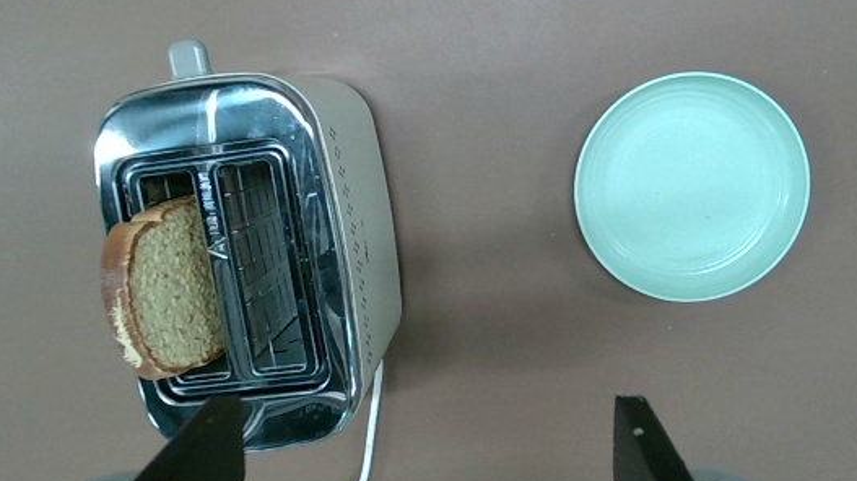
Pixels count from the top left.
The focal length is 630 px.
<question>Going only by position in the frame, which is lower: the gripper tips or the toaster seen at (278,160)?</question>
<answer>In the frame, the gripper tips appear lower than the toaster seen at (278,160).</answer>
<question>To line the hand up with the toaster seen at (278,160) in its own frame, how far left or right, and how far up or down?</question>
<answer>To center the toaster seen at (278,160) on the tool axis, the gripper moves 109 mm to the left and 49 mm up.</answer>
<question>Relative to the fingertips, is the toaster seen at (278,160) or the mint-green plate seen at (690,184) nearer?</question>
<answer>The answer is the toaster.</answer>
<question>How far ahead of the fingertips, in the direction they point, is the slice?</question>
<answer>214 mm from the fingertips.</answer>
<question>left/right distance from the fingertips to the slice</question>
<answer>180 mm to the left to line up with the slice.</answer>
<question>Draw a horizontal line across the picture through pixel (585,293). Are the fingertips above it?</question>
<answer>No.</answer>
